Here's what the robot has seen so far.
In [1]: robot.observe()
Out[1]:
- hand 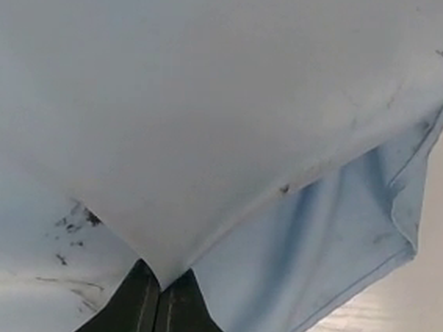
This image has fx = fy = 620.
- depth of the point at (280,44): 10 inches
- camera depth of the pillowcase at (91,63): 10 inches
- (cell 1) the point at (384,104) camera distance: 10 inches
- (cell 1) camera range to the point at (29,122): 10 inches
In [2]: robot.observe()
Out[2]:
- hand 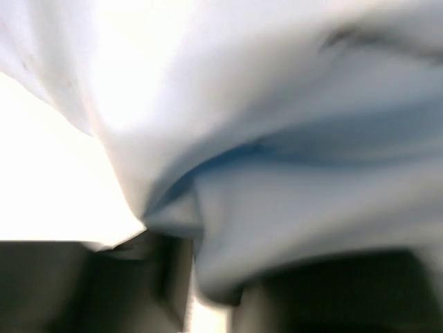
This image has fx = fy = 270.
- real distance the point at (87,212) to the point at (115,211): 1 inch
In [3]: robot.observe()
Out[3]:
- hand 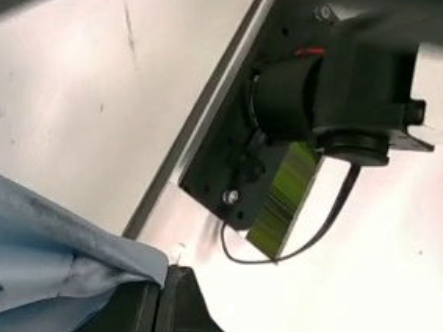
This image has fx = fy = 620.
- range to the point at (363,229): 22 inches
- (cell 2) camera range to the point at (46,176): 8 inches
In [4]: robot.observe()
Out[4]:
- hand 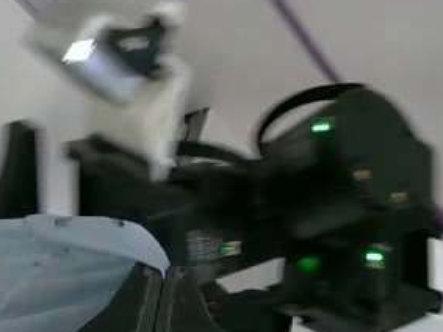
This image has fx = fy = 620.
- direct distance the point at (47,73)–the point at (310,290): 14 inches
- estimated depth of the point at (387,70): 25 inches
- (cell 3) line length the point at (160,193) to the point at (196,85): 3 inches
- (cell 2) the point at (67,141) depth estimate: 8 inches
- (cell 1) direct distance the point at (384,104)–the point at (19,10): 6 inches
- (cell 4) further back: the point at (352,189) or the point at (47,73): The point at (47,73)
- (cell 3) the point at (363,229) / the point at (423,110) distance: 9 inches
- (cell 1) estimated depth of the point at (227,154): 10 inches
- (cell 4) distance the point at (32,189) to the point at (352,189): 6 inches
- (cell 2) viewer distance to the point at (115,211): 8 inches
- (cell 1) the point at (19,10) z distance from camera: 10 inches
